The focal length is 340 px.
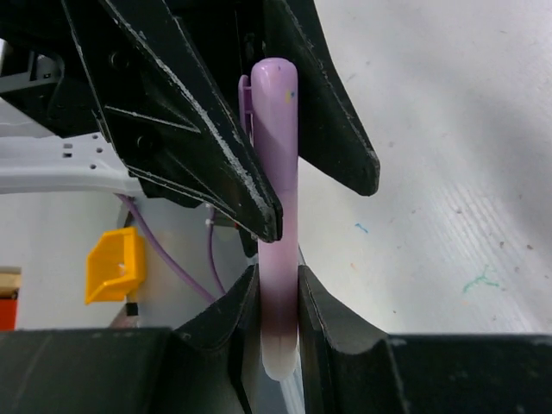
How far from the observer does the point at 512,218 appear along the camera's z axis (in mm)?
222

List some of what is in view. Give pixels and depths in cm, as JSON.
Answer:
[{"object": "purple barrel", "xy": [280, 181], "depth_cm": 10.9}]

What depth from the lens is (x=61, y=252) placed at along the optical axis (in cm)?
184.1

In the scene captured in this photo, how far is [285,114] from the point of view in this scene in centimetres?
10.2

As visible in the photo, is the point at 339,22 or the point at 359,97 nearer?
the point at 359,97

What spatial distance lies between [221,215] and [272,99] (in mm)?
419

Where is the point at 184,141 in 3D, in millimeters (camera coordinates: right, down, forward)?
(-32, -23, 109)

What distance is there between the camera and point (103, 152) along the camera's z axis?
0.342 metres

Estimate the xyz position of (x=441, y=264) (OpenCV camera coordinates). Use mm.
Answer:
(120, 39, 256)

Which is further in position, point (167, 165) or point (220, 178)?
point (167, 165)

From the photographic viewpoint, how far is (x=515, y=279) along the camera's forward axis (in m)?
0.217

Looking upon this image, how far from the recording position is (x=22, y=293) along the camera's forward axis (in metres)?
1.851

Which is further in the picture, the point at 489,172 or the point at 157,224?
the point at 157,224

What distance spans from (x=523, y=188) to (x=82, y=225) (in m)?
2.017

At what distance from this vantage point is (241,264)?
0.459 meters

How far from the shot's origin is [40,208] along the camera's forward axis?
190.5 cm

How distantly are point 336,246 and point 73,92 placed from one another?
24.9cm
